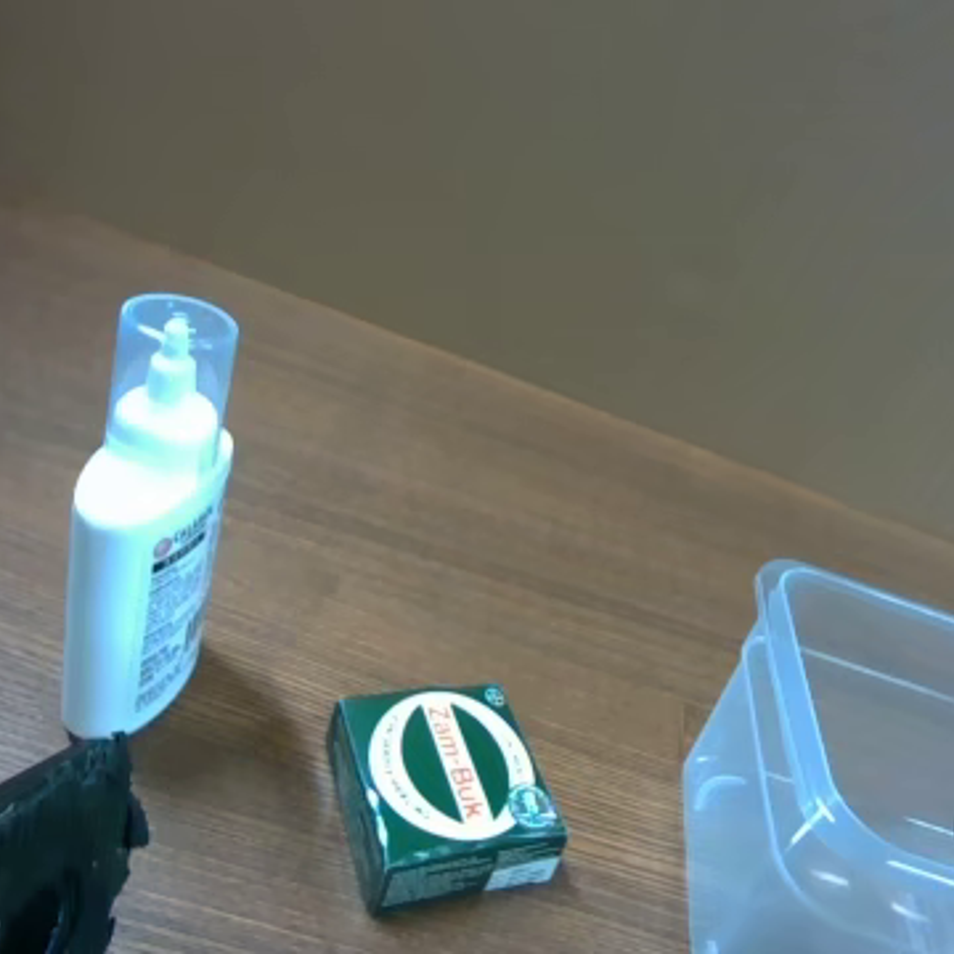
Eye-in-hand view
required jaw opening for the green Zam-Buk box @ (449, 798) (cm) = 6.4
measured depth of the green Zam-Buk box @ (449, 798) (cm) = 26.5
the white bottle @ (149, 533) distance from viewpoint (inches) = 9.1
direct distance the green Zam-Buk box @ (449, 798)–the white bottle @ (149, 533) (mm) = 119
